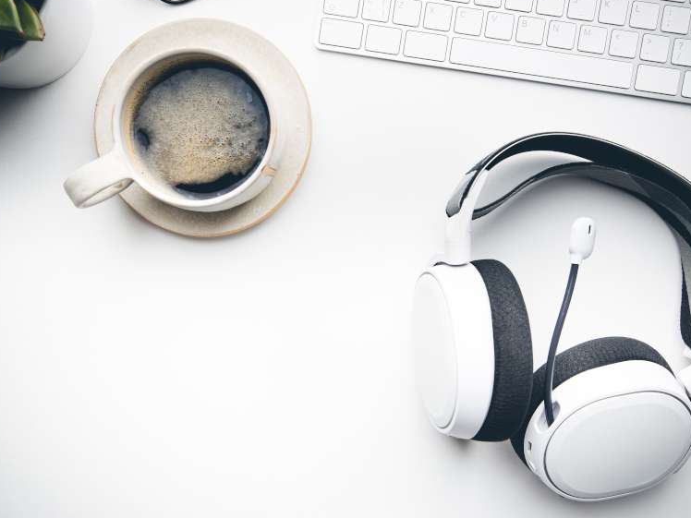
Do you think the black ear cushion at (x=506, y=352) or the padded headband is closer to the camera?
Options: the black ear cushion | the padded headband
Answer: the black ear cushion
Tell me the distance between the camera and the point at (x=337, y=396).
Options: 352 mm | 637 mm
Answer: 352 mm
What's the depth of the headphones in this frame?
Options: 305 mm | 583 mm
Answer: 305 mm
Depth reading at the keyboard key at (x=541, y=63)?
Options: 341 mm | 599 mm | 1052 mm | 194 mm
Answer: 341 mm
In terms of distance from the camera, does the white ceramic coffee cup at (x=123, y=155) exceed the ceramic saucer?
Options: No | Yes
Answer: No
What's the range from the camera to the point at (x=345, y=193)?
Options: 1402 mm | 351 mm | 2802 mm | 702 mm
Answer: 351 mm
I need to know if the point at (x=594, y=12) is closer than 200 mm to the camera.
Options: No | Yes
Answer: No
